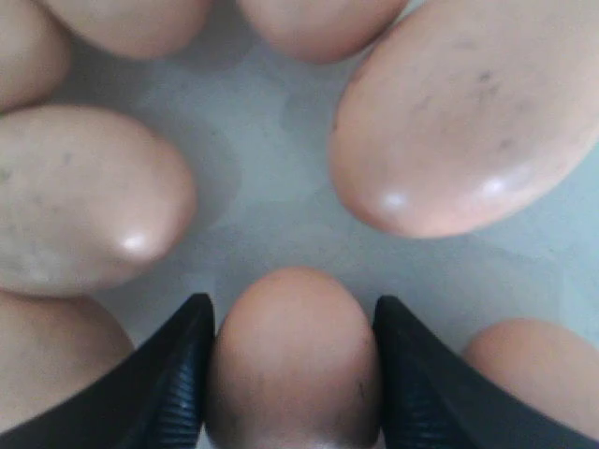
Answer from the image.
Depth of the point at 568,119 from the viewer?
Maybe 74 mm.
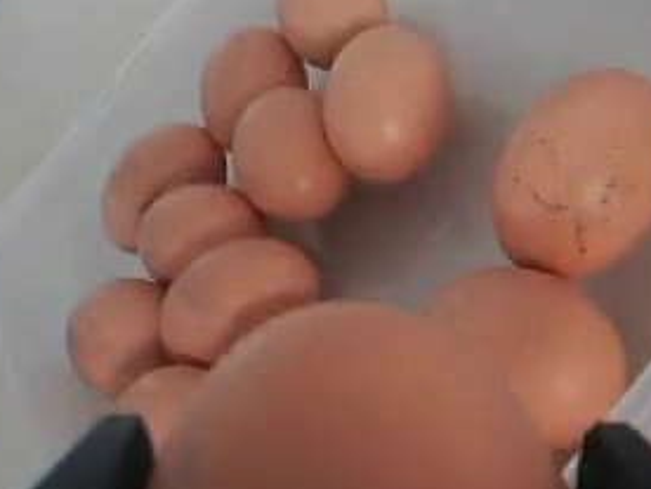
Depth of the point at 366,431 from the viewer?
Maybe 99 mm.
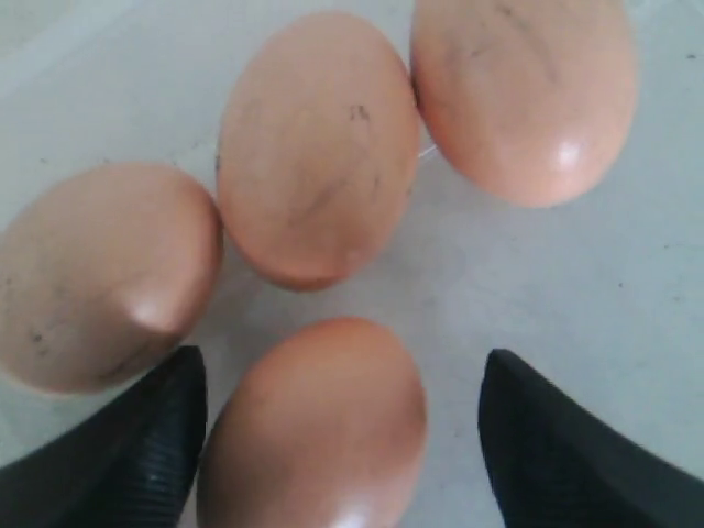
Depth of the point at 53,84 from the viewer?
Maybe 148 mm.
